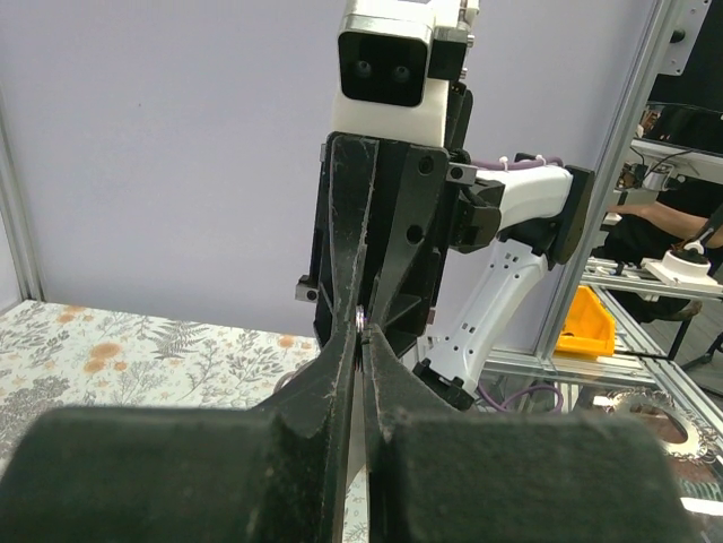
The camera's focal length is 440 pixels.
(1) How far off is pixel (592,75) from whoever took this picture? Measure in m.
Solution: Maybe 0.664m.
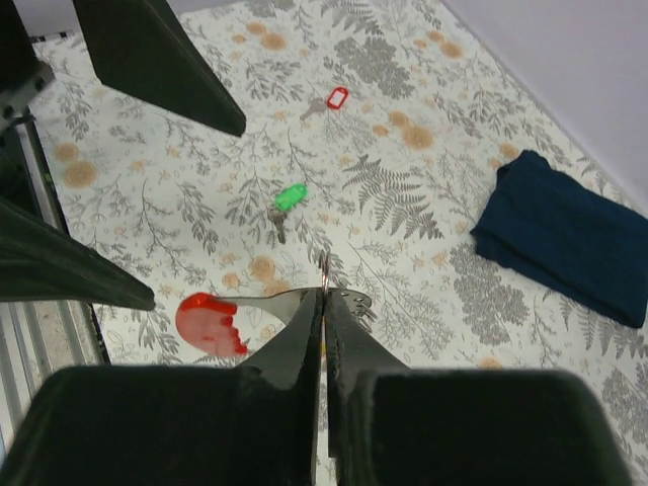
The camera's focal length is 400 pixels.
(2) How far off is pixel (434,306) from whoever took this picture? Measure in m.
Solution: Maybe 0.464m.
